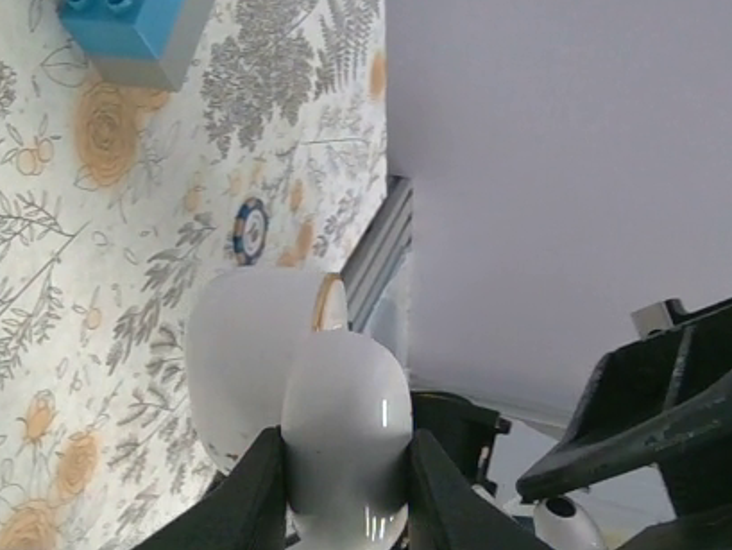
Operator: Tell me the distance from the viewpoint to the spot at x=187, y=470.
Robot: 42.7 centimetres
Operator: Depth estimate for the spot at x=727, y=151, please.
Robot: 69.7 centimetres
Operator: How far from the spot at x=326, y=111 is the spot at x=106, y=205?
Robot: 25.6 centimetres
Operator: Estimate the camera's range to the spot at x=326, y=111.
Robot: 55.0 centimetres
